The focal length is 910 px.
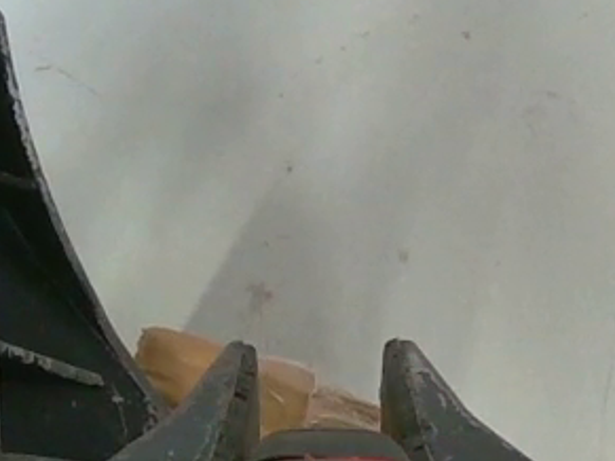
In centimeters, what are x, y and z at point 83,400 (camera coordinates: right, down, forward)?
(-4.9, 3.7, 19.9)

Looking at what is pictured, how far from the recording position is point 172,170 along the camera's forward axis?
1.313 feet

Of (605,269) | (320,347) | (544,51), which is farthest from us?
(544,51)

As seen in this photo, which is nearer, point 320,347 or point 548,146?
point 320,347

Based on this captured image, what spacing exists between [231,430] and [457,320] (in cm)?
31.0

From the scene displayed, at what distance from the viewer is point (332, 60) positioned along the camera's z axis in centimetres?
44.8

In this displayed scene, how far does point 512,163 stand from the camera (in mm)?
453

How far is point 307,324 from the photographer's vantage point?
38.7cm

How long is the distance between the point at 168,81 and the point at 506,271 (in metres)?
0.18

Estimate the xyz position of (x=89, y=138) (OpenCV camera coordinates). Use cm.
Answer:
(-9.4, -3.9, 39.5)

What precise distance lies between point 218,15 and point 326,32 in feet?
0.18

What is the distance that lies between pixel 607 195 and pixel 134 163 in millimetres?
237

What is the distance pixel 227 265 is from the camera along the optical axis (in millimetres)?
388

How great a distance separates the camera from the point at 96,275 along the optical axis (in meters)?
0.37

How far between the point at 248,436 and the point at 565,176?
14.54 inches

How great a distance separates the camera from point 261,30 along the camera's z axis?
1.456 feet

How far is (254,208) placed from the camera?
1.323ft

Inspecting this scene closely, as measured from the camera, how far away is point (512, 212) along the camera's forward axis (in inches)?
17.37

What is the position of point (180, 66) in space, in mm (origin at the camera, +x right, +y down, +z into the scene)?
(-58, -75, 423)

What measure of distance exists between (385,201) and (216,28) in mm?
116

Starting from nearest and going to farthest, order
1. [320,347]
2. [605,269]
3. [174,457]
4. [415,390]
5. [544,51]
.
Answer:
[174,457]
[415,390]
[320,347]
[605,269]
[544,51]

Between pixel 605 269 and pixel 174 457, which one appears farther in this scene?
pixel 605 269
